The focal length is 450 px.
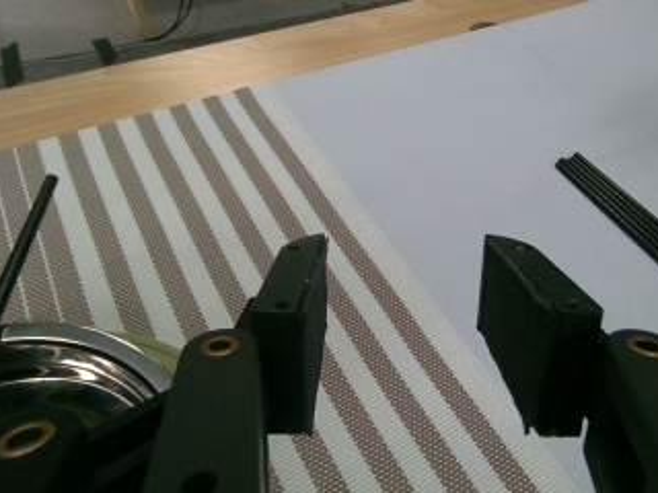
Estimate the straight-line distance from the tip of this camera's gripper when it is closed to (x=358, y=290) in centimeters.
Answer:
12.2

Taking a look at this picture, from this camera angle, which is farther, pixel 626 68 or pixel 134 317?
pixel 626 68

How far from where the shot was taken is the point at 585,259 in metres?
0.250

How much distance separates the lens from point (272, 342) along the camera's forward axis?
74 millimetres

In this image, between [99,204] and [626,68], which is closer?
[99,204]

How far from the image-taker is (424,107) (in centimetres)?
32.2

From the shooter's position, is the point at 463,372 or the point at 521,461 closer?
the point at 521,461

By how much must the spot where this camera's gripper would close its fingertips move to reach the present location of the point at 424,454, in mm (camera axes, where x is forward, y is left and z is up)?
(76, -22, -82)

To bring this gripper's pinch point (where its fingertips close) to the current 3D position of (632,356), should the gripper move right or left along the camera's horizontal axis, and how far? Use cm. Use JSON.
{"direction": "right", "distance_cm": 2.6}

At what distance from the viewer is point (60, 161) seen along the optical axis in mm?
278

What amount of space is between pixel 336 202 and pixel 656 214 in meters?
0.210

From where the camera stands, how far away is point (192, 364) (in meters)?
0.068

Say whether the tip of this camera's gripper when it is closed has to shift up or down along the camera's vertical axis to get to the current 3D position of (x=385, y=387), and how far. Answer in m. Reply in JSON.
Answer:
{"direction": "down", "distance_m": 0.058}

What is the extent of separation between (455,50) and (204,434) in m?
0.384

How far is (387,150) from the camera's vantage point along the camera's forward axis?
294 mm

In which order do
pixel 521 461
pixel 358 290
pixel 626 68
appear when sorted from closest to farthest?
pixel 521 461 → pixel 358 290 → pixel 626 68

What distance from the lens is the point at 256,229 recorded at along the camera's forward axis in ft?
0.833

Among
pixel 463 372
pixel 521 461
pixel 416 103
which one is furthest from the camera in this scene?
pixel 416 103

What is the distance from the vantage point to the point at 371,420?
0.644ft

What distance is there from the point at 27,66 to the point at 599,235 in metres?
1.676

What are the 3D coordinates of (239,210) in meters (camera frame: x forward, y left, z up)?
(0.261, 0.051, 0.021)

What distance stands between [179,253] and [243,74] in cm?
18.9

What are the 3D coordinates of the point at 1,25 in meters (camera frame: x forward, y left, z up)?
(1.532, 1.057, 0.717)

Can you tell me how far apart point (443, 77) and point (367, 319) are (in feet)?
0.720

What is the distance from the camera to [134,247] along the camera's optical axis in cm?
24.5

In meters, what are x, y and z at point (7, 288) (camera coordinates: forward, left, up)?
(0.167, 0.113, -0.015)

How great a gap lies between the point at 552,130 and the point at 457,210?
116 mm
